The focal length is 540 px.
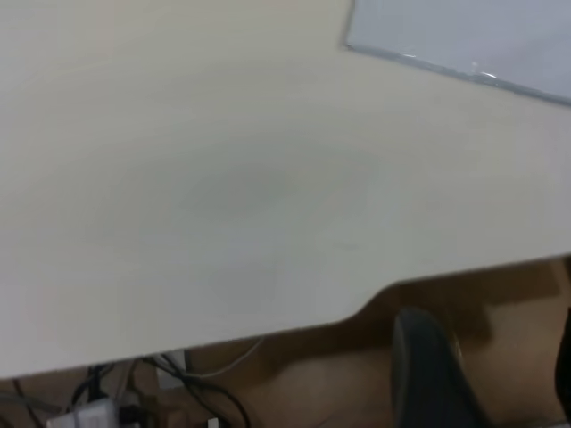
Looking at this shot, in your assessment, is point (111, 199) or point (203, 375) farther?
point (203, 375)

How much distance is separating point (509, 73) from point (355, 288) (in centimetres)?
25.0

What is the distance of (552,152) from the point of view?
0.491 meters

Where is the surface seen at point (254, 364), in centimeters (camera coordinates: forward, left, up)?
(118.4, 8.0, -31.1)

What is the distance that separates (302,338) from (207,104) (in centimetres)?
79.4

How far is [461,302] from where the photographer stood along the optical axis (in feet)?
3.976

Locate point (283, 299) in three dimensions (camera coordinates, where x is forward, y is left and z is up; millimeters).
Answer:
(451, 7, -65)

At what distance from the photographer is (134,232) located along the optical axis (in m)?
0.466

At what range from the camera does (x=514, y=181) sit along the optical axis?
18.99 inches

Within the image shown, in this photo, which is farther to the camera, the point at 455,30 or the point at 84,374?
the point at 84,374

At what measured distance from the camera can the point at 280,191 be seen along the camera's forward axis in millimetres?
478

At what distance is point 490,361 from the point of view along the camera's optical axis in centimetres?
118.1

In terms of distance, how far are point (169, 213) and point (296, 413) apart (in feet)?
2.671

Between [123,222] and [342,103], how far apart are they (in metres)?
0.221

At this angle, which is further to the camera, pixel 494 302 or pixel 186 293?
pixel 494 302

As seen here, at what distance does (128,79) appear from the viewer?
50.6 cm

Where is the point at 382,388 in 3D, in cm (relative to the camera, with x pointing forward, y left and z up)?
(117.2, -19.3, -35.9)

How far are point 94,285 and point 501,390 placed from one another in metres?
0.987

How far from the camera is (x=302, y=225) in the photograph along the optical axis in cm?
46.9

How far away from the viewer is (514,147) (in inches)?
19.35

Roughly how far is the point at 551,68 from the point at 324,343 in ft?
2.677
